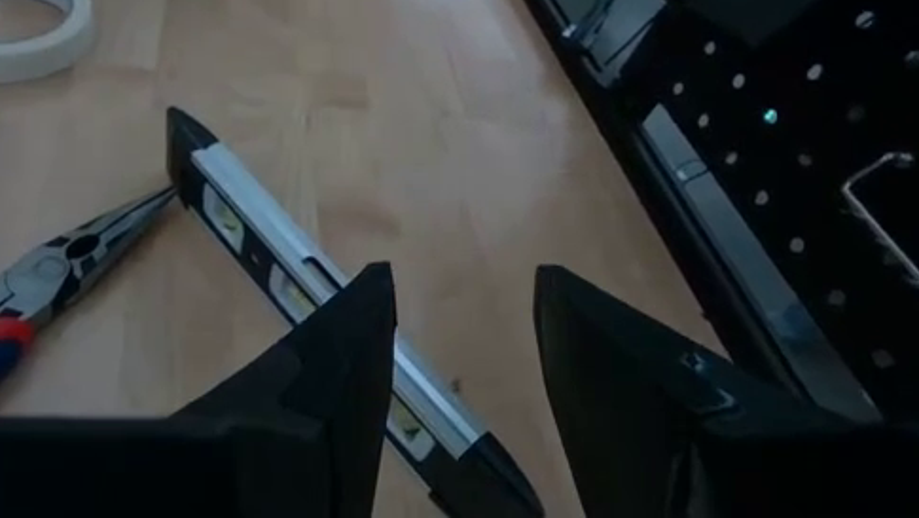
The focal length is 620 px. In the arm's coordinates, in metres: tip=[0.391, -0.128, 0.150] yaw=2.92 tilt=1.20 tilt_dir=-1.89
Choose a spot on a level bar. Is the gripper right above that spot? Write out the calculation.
Level bar: at (304, 281)
Going straight down, the gripper lands: below the image
Error right in the image ≈ -0.021 m
Error up in the image ≈ 0.083 m
Image right, in the arm's axes = (cos(yaw), sin(yaw)) = (cos(2.92), sin(2.92)) = (-0.976, 0.220)
Image up, in the arm's axes = (-sin(yaw), cos(yaw)) = (-0.220, -0.976)
Move = error right * image right + error up * image up = -0.021 * (-0.976, 0.220) + 0.083 * (-0.220, -0.976) = (0.002, -0.086) m
Target = tip + move = (0.391, -0.128) + (0.002, -0.086) = (0.393, -0.214) m
Distance to move = sqrt(0.002^2 + (-0.086)^2) = 0.086 m
Lined up (within 0.02 m)? 0.086 >= 0.02, so no
